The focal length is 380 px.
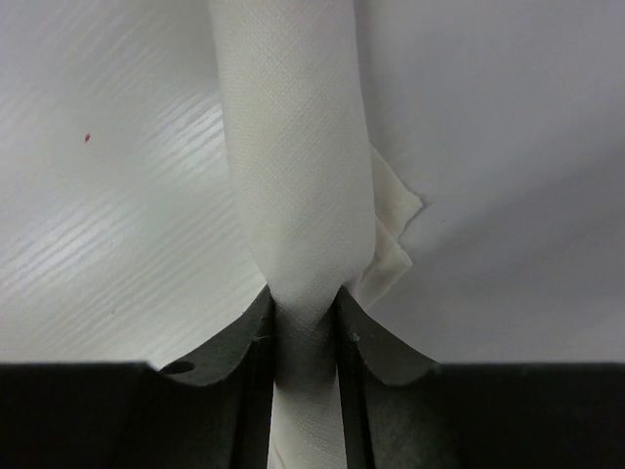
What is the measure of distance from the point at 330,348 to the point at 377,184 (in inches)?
2.38

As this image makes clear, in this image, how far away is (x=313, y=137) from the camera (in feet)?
0.364

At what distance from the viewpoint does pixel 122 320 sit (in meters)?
0.185

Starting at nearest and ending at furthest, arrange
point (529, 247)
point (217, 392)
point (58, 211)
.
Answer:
point (217, 392) → point (529, 247) → point (58, 211)

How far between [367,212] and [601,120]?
80 millimetres

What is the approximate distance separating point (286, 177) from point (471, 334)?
0.317 ft

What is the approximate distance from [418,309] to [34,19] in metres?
0.193

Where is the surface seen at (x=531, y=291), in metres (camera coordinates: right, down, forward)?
(0.081, 0.021, 0.140)

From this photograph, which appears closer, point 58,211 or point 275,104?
point 275,104

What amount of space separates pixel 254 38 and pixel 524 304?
131mm

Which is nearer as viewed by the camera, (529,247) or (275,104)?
(275,104)

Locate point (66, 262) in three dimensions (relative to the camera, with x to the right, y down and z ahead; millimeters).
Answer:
(-118, 13, 183)

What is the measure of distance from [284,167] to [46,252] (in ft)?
0.469

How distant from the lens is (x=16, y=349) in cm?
20.7

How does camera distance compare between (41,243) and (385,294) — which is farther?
(41,243)

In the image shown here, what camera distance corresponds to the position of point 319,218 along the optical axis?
4.49 inches

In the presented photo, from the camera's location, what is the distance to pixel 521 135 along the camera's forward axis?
0.126 metres

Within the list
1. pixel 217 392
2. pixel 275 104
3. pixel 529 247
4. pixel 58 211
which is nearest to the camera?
pixel 217 392

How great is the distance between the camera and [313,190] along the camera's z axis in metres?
0.113

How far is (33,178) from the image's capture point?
17.4cm

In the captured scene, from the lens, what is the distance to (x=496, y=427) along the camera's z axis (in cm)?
3.0

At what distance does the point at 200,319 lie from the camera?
0.175 m

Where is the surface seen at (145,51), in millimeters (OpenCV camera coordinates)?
(-64, -71, 146)
